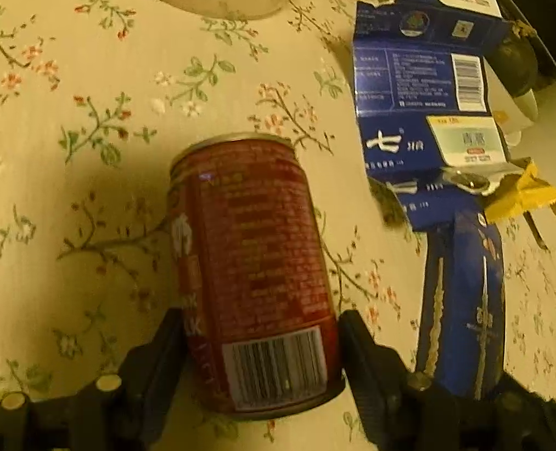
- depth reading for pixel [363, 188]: 19.4 cm
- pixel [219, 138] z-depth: 10.2 cm
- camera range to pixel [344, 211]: 18.1 cm
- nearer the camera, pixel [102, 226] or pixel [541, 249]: pixel [102, 226]
